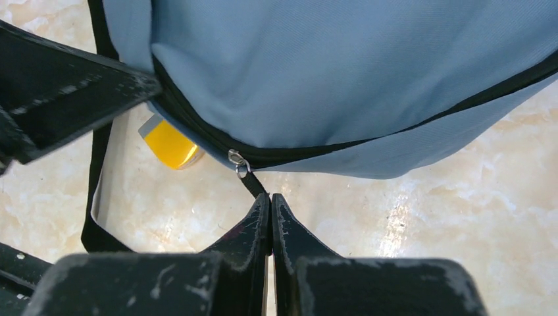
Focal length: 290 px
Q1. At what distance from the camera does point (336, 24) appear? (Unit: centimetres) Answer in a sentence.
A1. The estimated depth of point (336, 24) from the camera is 15 centimetres.

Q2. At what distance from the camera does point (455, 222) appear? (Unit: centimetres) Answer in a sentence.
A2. The estimated depth of point (455, 222) from the camera is 22 centimetres.

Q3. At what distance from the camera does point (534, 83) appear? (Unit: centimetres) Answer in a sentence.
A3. The estimated depth of point (534, 83) from the camera is 13 centimetres.

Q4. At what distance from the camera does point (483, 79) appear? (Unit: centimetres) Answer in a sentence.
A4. The estimated depth of point (483, 79) from the camera is 14 centimetres.

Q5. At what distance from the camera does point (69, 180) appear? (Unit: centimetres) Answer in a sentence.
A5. The estimated depth of point (69, 180) from the camera is 29 centimetres.

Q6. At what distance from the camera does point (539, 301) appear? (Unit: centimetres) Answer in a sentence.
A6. The estimated depth of point (539, 301) from the camera is 21 centimetres.

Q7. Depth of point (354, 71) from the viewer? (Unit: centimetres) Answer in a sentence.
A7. Point (354, 71) appears at a camera distance of 15 centimetres.

